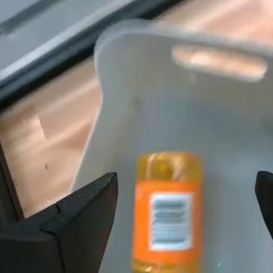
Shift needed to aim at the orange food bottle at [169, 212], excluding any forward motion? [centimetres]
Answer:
left by 0.7 / down by 3.4
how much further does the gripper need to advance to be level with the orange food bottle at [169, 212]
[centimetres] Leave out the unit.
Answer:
2.3
